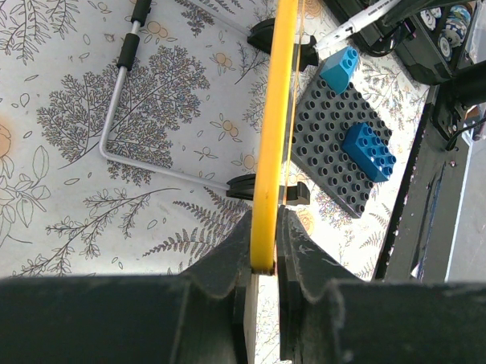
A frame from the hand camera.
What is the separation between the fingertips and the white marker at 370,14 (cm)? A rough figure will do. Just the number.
16
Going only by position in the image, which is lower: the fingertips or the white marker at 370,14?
the fingertips
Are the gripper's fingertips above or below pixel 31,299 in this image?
above
